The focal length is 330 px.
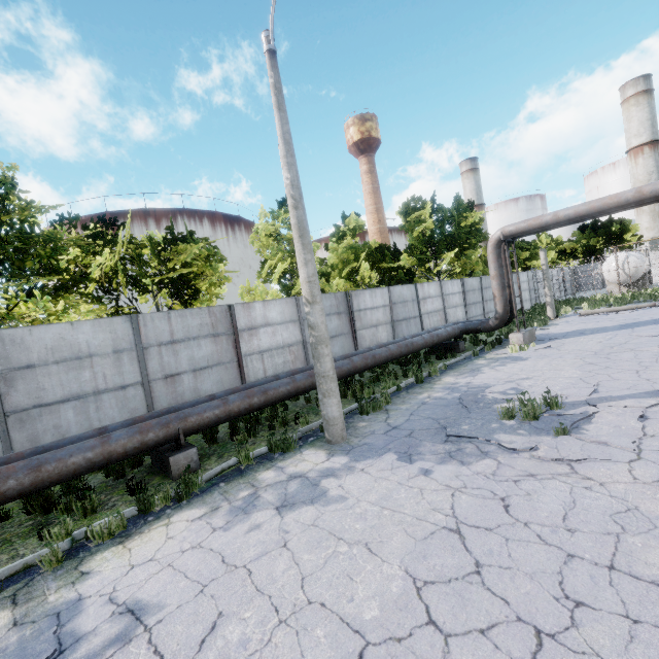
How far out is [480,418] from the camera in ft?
23.6

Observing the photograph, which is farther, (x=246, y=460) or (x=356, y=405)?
(x=356, y=405)

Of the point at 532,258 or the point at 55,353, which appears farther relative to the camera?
the point at 532,258

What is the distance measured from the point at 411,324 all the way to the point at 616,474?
1399cm

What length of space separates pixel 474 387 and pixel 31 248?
1311 cm

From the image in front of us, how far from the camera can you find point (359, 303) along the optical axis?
15.3 metres

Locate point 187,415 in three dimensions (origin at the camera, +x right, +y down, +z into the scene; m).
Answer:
(-3.05, 1.86, 7.11)

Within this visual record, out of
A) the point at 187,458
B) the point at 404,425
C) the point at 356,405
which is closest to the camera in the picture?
the point at 187,458

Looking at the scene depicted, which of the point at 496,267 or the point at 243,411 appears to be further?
the point at 496,267

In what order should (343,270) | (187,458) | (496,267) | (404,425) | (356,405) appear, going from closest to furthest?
1. (187,458)
2. (404,425)
3. (356,405)
4. (496,267)
5. (343,270)

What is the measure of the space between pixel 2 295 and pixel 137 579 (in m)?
9.11

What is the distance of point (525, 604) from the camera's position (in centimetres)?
294

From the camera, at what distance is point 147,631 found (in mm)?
3322

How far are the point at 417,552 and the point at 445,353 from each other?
11776 millimetres

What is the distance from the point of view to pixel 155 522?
5.32 metres

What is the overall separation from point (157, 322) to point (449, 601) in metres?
9.19

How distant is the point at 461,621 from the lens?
9.48 ft

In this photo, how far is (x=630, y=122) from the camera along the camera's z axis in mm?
72875

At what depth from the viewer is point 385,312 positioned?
54.5 feet

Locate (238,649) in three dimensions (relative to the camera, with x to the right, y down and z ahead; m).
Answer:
(-0.82, 2.89, 2.98)

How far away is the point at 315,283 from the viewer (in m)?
7.17

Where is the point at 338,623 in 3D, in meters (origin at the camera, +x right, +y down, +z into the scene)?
(0.08, 2.73, 3.06)

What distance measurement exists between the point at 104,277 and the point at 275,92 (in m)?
8.40
